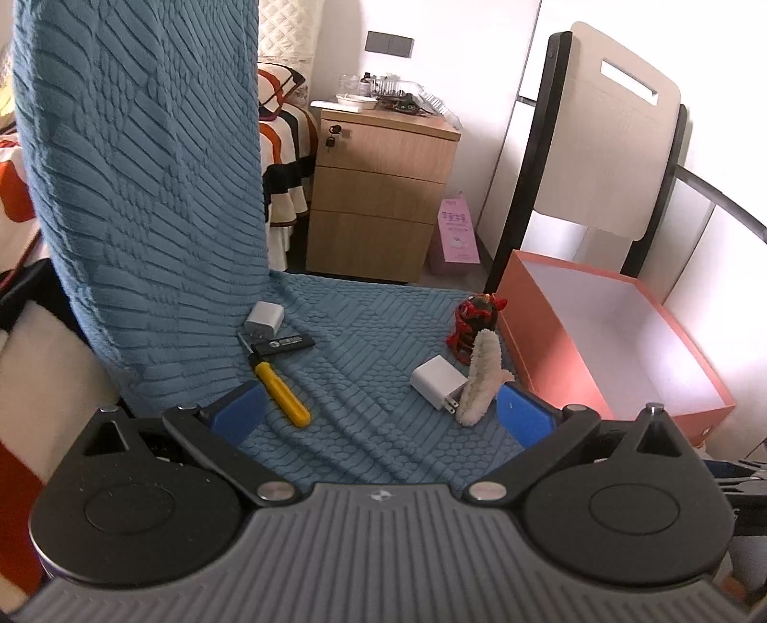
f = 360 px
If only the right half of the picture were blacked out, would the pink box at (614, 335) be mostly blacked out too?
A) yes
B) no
A) yes

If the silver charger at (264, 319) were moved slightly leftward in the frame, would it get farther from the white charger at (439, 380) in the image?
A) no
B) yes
B) yes

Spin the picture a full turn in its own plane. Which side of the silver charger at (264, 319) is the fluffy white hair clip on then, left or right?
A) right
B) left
A) right

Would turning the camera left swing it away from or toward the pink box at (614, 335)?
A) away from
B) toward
A) away from

